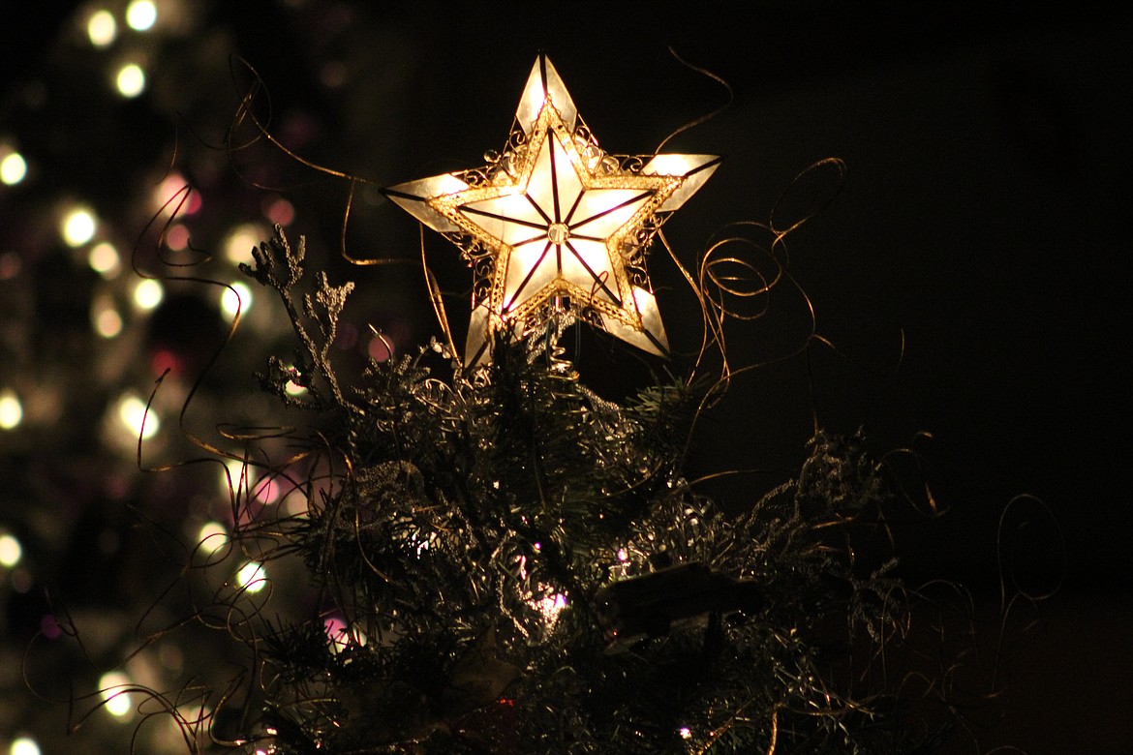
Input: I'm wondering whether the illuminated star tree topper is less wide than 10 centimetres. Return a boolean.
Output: false
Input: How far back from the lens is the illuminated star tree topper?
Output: 72.2 centimetres
